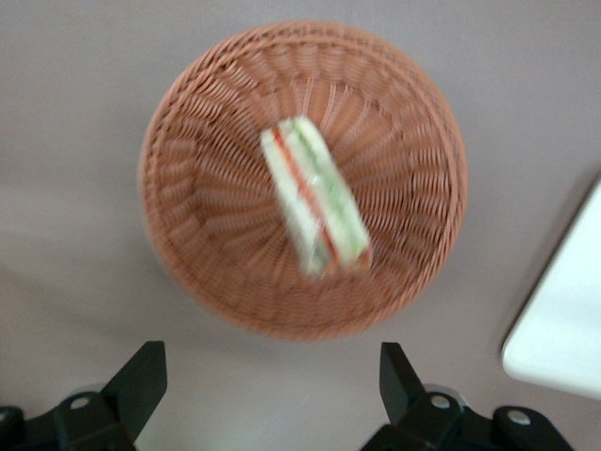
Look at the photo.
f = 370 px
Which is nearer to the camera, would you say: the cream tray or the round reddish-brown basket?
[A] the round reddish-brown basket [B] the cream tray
[A] the round reddish-brown basket
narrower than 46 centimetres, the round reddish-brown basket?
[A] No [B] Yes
[B] Yes
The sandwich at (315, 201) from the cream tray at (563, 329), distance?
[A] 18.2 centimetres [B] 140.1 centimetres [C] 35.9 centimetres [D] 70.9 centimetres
[C] 35.9 centimetres
